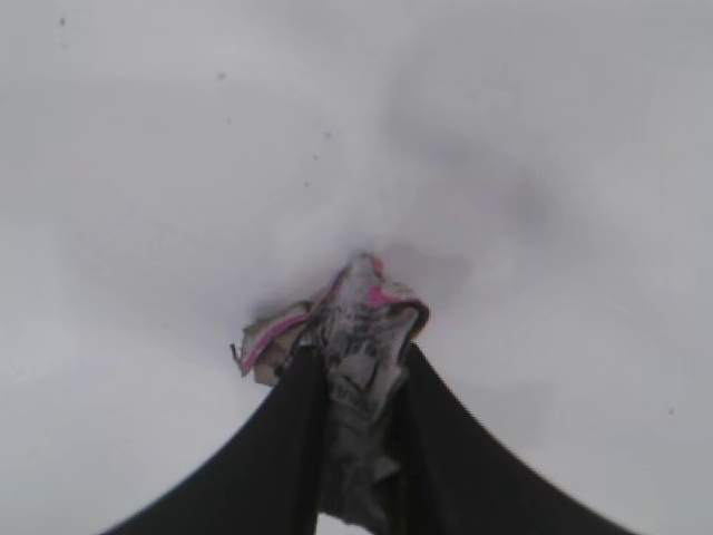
Query: What's the camera's distance to point column 61, row 449, in centimeters?
Result: 15.3 cm
Query: What's the camera's distance to point column 25, row 449, in centimeters?
Result: 15.4 cm
Query: What's the camera's distance to point column 567, row 239, in centimeters?
Result: 12.3 cm
